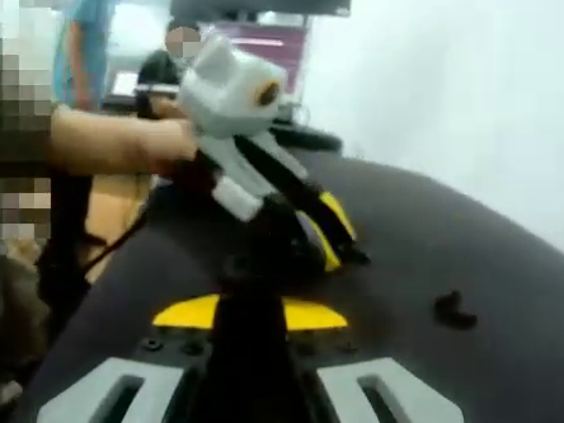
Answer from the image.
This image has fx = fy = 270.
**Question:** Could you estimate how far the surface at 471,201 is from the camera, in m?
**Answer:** 0.555 meters

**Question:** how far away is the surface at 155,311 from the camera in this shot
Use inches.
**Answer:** 4.5 inches

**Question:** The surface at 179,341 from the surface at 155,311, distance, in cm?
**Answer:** 4.7 centimeters

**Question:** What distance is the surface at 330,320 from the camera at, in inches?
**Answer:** 3.6 inches

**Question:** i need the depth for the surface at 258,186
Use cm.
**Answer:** 18.8 centimeters

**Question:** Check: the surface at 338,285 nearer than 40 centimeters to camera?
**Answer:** yes

